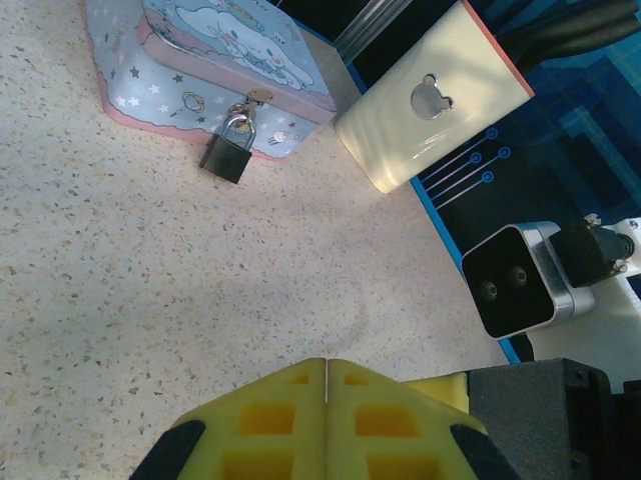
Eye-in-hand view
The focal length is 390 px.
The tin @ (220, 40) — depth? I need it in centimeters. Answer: 26.4 centimeters
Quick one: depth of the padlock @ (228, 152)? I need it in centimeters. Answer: 29.1 centimeters
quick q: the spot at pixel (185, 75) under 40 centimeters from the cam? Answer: Yes
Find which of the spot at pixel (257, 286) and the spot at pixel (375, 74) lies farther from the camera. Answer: The spot at pixel (375, 74)
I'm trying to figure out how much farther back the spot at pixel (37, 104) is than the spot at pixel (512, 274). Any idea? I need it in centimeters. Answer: 6.4 centimeters
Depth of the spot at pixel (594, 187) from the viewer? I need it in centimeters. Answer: 52.0 centimeters
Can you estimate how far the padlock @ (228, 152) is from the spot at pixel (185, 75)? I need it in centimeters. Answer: 6.2 centimeters
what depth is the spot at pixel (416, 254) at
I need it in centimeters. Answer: 49.0 centimeters
